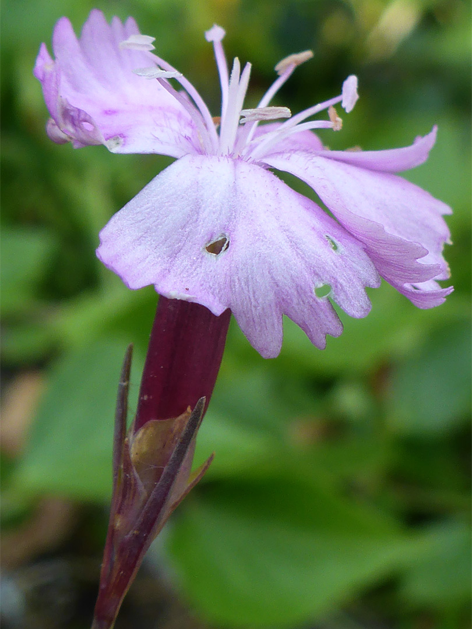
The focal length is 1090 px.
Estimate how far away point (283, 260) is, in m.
0.067
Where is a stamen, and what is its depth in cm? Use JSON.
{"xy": [273, 91], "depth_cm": 8.9}
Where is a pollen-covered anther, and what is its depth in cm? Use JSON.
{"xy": [264, 114], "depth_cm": 7.7}
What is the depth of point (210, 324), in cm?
7.1
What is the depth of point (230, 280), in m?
0.065
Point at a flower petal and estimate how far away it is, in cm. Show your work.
Position in the image: (238, 250)
Opposite edges: (121, 210), (376, 285)
Apparent size = sqrt((376 - 121)**2 + (285 - 210)**2) = 266 px
Real size ~ 1.6 cm
Depth = focal length * real size / apparent size = 1090 * 1.6 / 266 = 6.6 cm
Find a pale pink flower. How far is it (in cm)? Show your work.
Position in the image: (239, 193)
Opposite edges: (38, 67), (440, 303)
Apparent size = sqrt((440 - 38)**2 + (303 - 67)**2) = 466 px
Real size ~ 3.0 cm
Depth = focal length * real size / apparent size = 1090 * 3.0 / 466 = 7.0 cm
